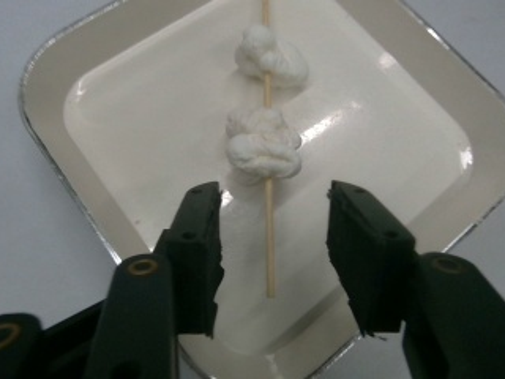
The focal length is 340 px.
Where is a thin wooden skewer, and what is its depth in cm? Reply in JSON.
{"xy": [270, 237], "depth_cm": 12.8}
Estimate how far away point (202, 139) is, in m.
0.14
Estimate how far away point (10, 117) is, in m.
0.14
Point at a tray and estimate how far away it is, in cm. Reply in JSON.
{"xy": [134, 86], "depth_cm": 14.4}
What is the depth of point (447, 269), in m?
0.07
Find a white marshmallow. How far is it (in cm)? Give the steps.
Position in the image: (265, 54)
Opposite edges: (242, 44), (307, 73)
Size in the image = √((307 - 242)² + (73 - 44)²) = 71 px
Actual size ≈ 3.0 cm
Depth = focal length × actual size / size in the image = 340 × 3.0 / 71 = 14.4 cm
